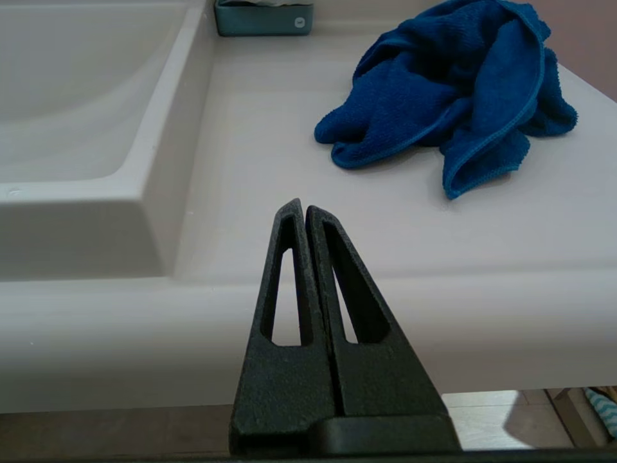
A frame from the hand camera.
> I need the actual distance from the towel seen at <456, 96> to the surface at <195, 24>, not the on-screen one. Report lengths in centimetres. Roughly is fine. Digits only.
24
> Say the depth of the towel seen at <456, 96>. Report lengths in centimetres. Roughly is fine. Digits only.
33
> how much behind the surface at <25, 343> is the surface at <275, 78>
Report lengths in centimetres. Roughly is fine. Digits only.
23
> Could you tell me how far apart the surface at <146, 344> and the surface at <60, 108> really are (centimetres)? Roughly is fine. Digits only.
37
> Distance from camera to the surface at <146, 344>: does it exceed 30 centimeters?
No
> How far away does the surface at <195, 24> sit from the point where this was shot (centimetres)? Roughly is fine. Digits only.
38
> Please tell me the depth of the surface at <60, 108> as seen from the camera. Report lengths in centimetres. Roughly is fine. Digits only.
44
